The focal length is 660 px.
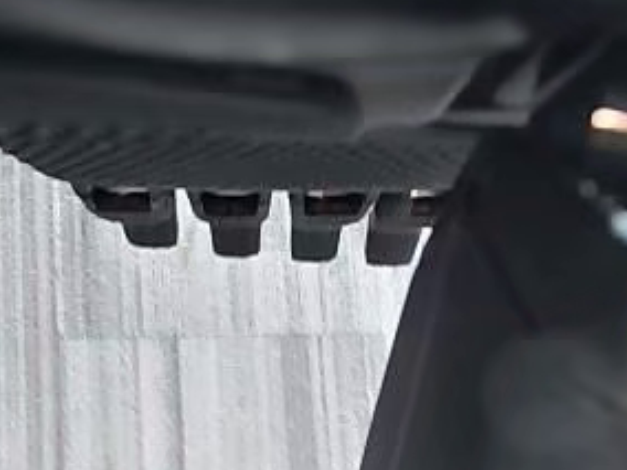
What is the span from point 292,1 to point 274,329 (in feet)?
1.882

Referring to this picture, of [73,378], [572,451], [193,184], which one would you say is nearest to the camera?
[572,451]

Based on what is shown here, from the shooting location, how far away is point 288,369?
1.987ft

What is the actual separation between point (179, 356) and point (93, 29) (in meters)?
0.545

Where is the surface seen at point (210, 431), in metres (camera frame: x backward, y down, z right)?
(-0.564, 0.175, -0.091)

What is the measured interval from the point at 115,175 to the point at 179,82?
0.028m

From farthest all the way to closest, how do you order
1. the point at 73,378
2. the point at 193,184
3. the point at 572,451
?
1. the point at 73,378
2. the point at 193,184
3. the point at 572,451

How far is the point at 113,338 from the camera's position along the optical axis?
554 mm

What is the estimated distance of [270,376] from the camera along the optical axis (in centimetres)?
59.7

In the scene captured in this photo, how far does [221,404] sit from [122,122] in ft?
1.775

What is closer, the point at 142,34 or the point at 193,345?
the point at 142,34

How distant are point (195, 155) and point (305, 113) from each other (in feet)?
0.066

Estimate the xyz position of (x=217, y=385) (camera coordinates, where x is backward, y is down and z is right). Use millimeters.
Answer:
(-578, 135, -86)

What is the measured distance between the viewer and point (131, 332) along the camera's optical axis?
0.561 metres

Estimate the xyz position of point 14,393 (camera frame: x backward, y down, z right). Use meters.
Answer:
(-0.512, 0.128, -0.242)

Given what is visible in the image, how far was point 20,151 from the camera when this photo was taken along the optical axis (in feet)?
0.235

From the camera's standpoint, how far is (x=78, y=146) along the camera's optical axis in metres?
0.070

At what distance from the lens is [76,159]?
2.94 inches

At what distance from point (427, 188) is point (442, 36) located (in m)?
0.030

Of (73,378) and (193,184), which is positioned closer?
(193,184)

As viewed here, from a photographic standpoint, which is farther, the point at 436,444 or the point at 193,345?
the point at 193,345

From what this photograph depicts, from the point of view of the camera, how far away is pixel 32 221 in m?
0.554

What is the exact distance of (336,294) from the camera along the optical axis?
2.111 ft
